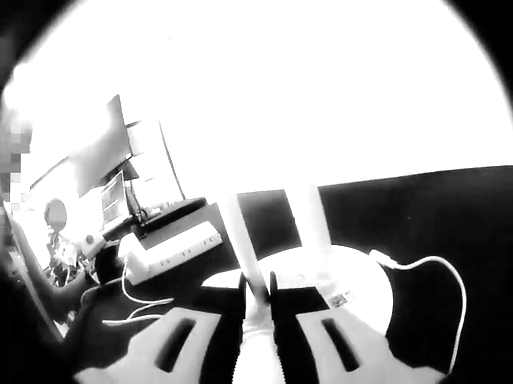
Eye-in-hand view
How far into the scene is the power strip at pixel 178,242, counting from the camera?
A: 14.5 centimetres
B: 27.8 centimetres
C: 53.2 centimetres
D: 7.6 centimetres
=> B
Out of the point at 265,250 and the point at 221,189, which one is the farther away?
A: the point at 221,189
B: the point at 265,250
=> B
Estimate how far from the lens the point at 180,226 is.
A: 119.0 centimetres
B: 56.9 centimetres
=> B
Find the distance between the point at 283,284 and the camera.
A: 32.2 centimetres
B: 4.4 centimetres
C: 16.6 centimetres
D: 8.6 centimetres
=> D
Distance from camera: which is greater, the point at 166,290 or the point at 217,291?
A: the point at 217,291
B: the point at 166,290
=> B
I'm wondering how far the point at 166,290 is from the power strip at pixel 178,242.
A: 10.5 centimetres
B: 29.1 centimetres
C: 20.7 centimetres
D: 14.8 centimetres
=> A
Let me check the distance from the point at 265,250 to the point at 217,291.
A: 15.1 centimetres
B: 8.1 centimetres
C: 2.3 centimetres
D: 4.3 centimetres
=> A
